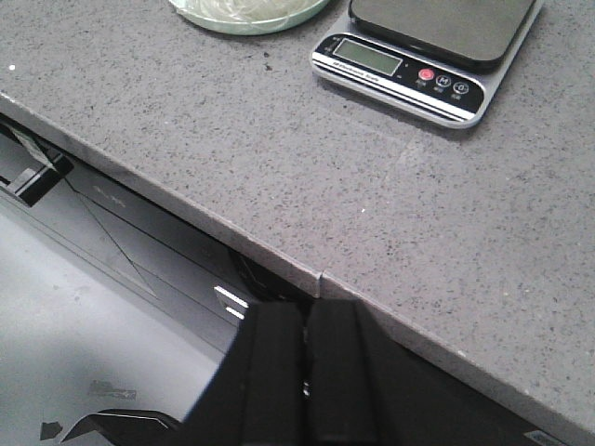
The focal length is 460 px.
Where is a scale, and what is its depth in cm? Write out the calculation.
Pixel: (428, 56)
Opposite edges: (310, 65), (510, 65)
Size in the image = 510 - 310 = 200 px
Actual size ≈ 16.0 cm
Depth = focal length · actual size / size in the image = 460 · 16.0 / 200 = 36.8 cm
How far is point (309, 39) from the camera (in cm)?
42.4
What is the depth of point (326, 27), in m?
0.43
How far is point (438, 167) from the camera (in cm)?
34.6
